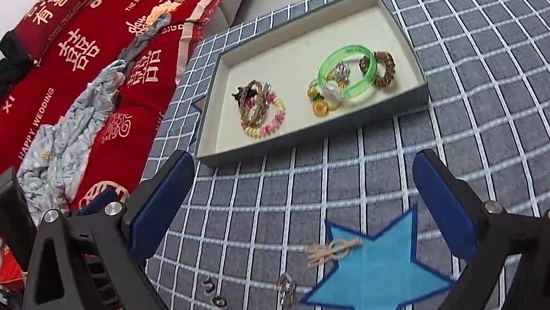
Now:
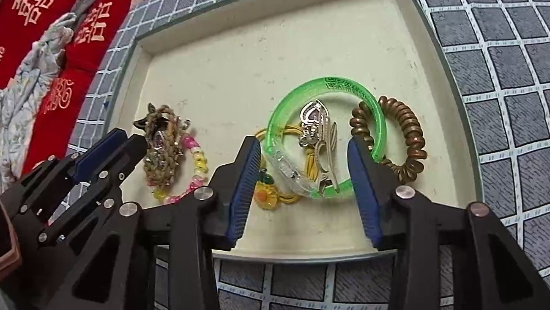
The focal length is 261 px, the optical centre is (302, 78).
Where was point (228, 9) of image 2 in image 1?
[281, 30]
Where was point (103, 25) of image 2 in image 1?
[156, 69]
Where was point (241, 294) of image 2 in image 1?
[309, 172]
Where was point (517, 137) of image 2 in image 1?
[453, 58]
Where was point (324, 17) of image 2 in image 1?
[341, 26]
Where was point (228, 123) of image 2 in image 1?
[294, 85]
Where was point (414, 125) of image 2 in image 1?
[388, 55]
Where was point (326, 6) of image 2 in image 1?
[342, 20]
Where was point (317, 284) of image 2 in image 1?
[354, 148]
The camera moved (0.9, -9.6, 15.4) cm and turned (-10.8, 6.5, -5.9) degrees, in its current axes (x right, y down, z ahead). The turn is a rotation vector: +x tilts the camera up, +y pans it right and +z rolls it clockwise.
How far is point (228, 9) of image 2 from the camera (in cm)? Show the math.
Match in image 1: (281, 30)
Lens distortion: small
Without the rotation = (281, 30) rotated by (10.8, -6.5, 5.9) degrees = (257, -28)
Disparity in y = -28 - 9 = -37 px
Pixels from centre = -28 - 78 = -106 px
Depth = (focal length * move down - pixels from centre * move ahead) / disparity = (261 * (-9.6) - (-106) * 15.4) / (-37) = (-2505.6 - (-1632.4)) / (-37) = -873.2 / (-37) = 23.6 cm
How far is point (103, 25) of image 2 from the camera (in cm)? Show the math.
Match in image 1: (156, 69)
Lens distortion: too large to triangulate
Estimated depth: about 74.7 cm
